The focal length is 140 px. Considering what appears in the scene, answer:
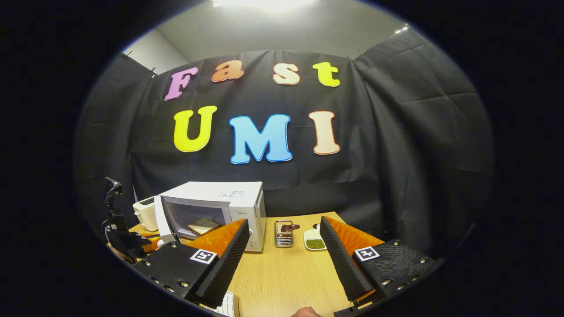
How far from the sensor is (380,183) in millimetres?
715

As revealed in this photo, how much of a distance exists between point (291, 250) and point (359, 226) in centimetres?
53.6

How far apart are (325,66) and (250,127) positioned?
0.82 metres

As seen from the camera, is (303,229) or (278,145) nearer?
(303,229)

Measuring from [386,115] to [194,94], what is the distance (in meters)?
1.27

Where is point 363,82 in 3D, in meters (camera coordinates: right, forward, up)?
(0.613, 0.803, 0.688)

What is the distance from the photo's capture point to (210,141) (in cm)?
73.9

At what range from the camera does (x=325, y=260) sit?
33.9 cm

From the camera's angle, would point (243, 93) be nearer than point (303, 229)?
No

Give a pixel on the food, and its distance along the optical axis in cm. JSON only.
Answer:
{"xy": [202, 227], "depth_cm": 44.0}

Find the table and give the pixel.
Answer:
(286,277)

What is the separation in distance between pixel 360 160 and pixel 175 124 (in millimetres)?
1227

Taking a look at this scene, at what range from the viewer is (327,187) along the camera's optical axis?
77.7 centimetres

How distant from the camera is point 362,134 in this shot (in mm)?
785

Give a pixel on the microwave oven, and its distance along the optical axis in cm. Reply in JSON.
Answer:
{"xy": [215, 207], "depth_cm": 39.7}

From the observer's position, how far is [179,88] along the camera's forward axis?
0.71 metres

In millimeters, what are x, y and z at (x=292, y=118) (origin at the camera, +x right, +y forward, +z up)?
(52, 789, 283)

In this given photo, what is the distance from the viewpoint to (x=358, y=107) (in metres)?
0.80

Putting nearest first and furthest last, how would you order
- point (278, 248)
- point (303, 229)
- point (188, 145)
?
point (278, 248) < point (303, 229) < point (188, 145)

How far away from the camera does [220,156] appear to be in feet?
2.44
